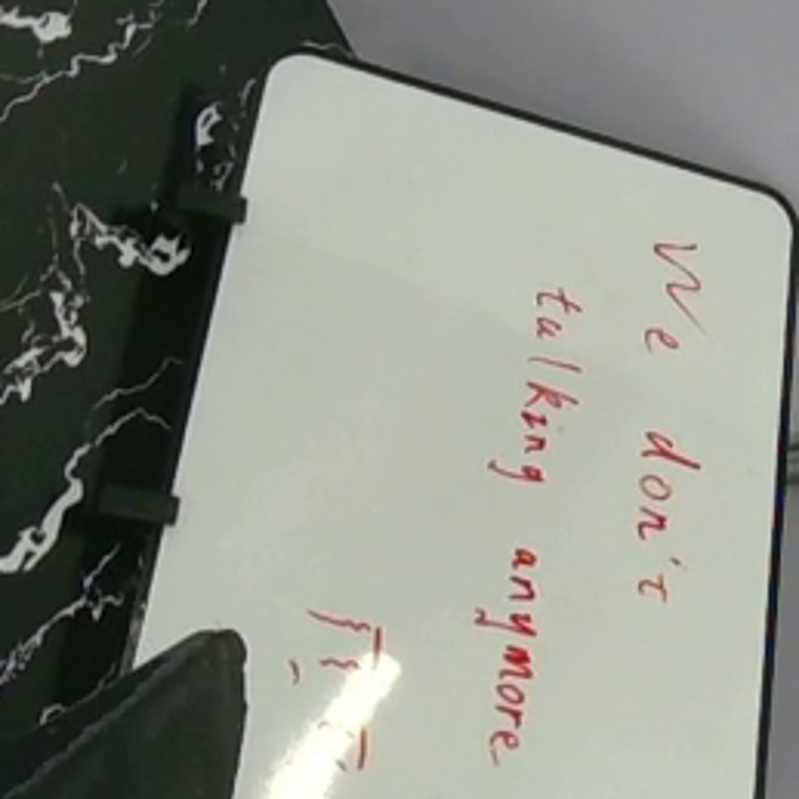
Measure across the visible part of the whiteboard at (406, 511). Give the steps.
Physical size: about 29.0 cm
Opposite edges: (177, 490), (776, 546)
Apparent size = sqrt((776 - 177)^2 + (546 - 490)^2) = 602 px
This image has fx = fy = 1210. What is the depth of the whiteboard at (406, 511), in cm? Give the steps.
Depth = focal length * physical size / apparent size = 1210 * 29.0 / 602 = 58.3 cm
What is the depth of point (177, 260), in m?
0.568
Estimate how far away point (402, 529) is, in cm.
55.3
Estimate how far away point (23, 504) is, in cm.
48.8
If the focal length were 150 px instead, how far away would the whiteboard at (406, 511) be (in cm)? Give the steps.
Depth = focal length * physical size / apparent size = 150 * 29.0 / 602 = 7.2 cm
